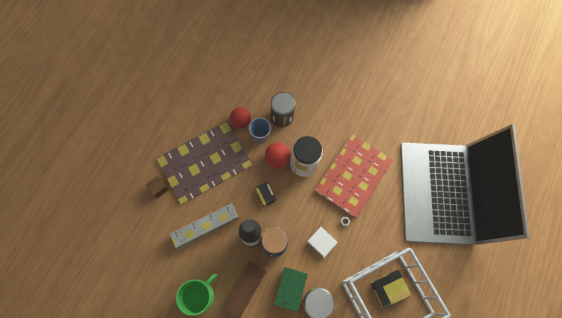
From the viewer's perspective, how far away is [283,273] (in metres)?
1.172

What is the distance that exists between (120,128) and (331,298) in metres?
0.822

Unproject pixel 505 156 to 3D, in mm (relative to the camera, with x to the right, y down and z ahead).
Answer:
(623, -6, 1163)

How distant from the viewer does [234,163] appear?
1.293 metres

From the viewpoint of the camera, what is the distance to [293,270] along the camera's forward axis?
117.6 cm

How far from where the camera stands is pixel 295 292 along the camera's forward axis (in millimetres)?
1158

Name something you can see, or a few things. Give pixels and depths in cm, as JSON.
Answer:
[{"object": "cube", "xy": [156, 187], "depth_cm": 122.9}, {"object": "laptop", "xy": [464, 191], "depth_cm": 128.4}, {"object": "cup", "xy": [260, 130], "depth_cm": 133.2}, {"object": "box", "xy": [265, 194], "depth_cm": 124.9}]

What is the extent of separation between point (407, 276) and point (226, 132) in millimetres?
691

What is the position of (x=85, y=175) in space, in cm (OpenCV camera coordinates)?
(-59.6, 5.1, 127.8)

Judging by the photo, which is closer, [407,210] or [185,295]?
[185,295]

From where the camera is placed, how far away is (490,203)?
3.933ft

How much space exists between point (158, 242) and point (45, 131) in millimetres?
513

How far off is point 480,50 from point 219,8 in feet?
3.012

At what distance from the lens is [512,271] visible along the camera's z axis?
1229 millimetres

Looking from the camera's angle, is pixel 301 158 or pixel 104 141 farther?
pixel 104 141

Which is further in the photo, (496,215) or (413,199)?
(413,199)

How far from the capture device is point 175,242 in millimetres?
1186

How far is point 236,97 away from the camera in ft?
4.497
